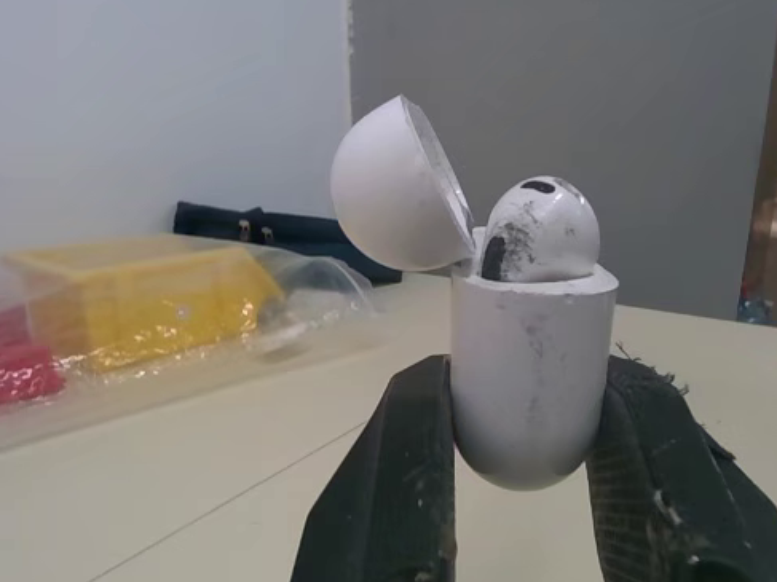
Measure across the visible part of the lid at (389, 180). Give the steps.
True size: about 2.1 cm
Edge pixels: (361, 118), (428, 268)
Apparent size = sqrt((428 - 361)^2 + (268 - 118)^2) = 164 px
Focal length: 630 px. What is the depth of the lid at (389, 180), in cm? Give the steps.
Distance from the camera = focal length * true size / apparent size = 630 * 2.1 / 164 = 8.1 cm
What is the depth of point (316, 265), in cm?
57.3
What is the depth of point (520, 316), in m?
0.07
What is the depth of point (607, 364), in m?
0.08
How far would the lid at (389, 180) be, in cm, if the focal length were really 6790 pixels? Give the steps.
Distance from the camera = focal length * true size / apparent size = 6790 * 2.1 / 164 = 86.9 cm
